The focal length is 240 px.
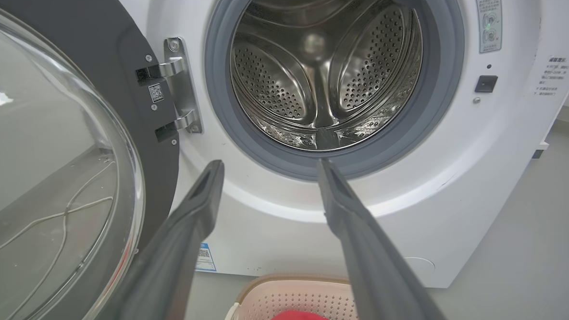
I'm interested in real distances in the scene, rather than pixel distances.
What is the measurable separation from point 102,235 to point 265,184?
0.811ft

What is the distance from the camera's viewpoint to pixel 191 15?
29.0 centimetres

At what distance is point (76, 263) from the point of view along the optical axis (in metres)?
0.250

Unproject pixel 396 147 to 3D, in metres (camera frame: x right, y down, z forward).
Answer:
(0.172, -0.020, 0.370)

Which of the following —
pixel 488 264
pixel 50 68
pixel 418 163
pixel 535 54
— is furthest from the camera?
pixel 488 264

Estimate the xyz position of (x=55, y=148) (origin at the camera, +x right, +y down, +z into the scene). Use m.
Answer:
(-0.216, -0.011, 0.209)

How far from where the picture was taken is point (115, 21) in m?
0.222

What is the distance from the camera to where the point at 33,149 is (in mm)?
197

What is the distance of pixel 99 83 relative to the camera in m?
0.223

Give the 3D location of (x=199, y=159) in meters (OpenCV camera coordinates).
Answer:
(-0.148, 0.000, 0.405)

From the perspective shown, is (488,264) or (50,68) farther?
(488,264)

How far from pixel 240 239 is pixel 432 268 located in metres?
0.401

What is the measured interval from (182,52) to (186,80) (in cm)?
3.8

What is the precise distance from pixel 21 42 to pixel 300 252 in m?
0.504

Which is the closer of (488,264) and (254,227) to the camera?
(254,227)

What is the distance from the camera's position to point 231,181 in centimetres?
43.4

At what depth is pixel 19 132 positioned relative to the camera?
186 millimetres

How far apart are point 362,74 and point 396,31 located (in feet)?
0.451

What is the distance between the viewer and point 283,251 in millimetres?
504

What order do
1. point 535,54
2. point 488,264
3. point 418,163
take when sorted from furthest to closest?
1. point 488,264
2. point 418,163
3. point 535,54

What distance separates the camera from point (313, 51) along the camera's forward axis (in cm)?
65.6

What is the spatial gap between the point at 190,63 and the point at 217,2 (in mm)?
88

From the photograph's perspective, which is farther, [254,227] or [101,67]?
[254,227]
